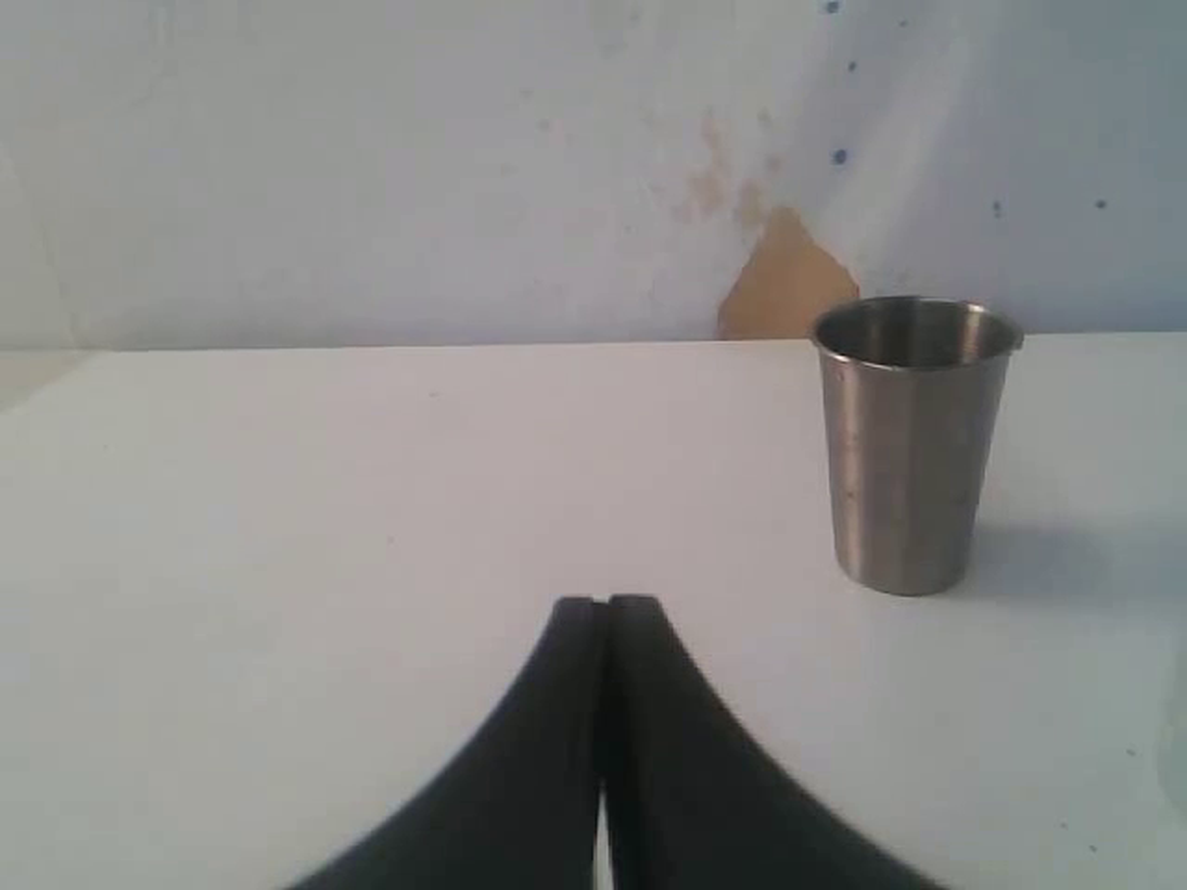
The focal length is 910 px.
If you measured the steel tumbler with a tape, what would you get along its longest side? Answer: Roughly 14.0 centimetres.
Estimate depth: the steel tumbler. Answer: Roughly 38.9 centimetres.
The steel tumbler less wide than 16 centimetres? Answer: Yes.
